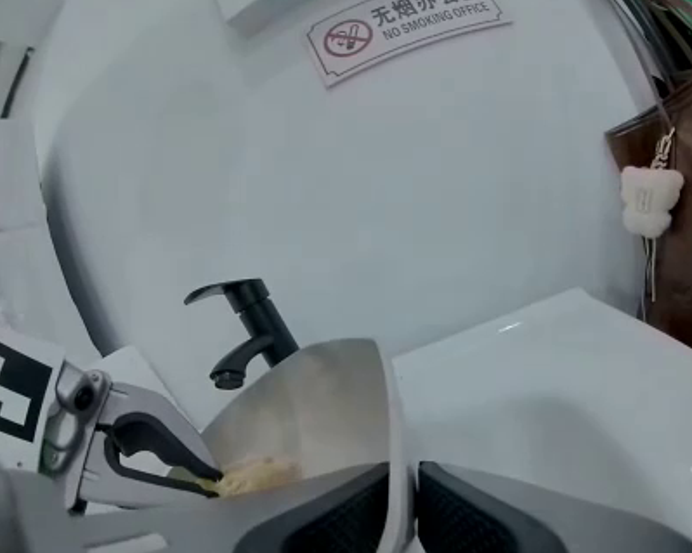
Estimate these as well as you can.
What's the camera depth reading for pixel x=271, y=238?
That's 38.0 cm.
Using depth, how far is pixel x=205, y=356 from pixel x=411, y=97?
My estimate is 50.5 cm.
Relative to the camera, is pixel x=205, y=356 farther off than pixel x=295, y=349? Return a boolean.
true
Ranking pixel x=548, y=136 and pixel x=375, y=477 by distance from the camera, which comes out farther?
Pixel x=548, y=136 is more distant.
